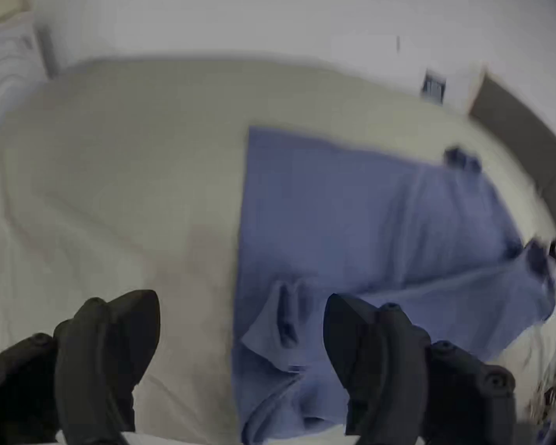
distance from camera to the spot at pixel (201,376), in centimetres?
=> 13.5
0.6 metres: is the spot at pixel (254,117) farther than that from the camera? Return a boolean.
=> False
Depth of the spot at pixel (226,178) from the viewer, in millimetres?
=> 250
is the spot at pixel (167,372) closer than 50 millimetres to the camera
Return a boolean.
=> False
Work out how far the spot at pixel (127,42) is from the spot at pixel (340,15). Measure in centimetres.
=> 87.0
